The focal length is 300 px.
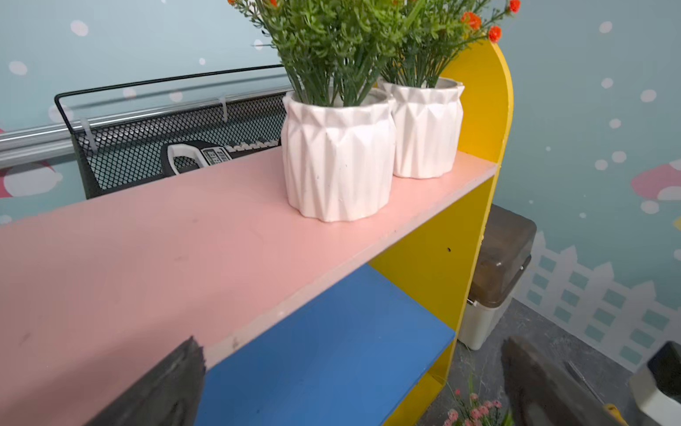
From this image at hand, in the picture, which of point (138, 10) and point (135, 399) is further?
point (138, 10)

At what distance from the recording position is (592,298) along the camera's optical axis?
0.590 metres

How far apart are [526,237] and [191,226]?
53.3cm

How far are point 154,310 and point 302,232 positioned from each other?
9.6 centimetres

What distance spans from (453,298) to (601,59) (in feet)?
1.432

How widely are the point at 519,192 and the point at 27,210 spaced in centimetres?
82.4

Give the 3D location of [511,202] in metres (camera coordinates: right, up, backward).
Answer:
(0.384, 0.023, -0.649)

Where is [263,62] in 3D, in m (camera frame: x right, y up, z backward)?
(-0.129, 0.237, -0.484)

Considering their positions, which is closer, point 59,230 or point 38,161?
point 59,230

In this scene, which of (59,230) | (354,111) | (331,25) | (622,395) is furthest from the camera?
(622,395)

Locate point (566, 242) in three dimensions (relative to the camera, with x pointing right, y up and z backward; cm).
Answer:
(46.1, -5.5, -59.0)

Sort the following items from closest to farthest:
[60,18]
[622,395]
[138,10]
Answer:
[60,18] → [138,10] → [622,395]

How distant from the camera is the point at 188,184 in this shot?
278mm

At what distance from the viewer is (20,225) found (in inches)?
8.94

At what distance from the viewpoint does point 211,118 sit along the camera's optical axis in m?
0.442

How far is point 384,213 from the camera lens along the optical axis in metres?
0.239

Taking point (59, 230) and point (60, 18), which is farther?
point (60, 18)

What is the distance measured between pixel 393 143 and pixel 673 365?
9.39 inches

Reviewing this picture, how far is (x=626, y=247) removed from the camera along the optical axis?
51.4cm

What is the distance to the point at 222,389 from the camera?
40.0 cm

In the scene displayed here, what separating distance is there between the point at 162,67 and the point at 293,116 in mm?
322

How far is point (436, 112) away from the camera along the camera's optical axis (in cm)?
25.3

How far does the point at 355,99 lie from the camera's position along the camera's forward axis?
199 millimetres
